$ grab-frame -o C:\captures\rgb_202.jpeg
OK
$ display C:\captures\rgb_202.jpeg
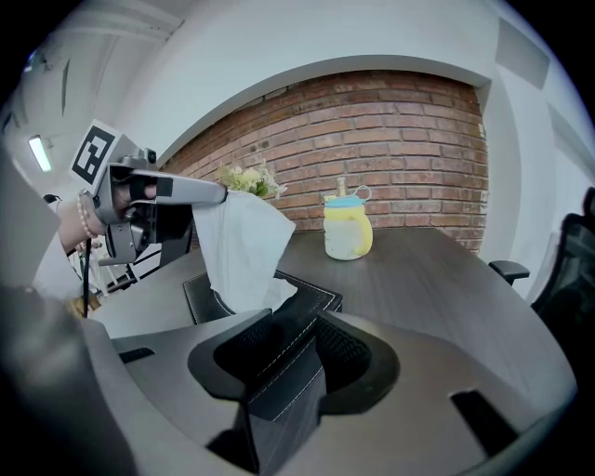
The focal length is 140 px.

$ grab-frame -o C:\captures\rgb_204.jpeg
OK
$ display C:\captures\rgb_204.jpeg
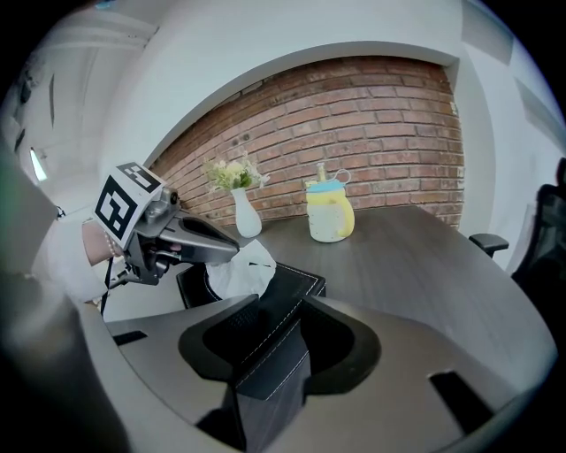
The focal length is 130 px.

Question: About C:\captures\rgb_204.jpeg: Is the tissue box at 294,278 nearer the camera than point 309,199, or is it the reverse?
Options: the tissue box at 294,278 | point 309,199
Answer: the tissue box at 294,278

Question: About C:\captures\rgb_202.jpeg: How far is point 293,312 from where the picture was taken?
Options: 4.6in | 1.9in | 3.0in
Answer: 4.6in

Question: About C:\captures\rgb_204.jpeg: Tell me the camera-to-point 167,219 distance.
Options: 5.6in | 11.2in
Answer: 5.6in

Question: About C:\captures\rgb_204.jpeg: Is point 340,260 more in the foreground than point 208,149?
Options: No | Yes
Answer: Yes

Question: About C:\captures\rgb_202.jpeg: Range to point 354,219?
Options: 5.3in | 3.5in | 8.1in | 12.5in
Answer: 12.5in

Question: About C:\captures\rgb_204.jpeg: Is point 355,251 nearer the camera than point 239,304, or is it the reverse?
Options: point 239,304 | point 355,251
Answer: point 239,304

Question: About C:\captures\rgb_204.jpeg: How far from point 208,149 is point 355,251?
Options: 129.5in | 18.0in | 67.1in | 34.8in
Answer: 34.8in

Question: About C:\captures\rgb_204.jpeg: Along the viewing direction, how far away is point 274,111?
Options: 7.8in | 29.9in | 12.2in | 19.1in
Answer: 19.1in

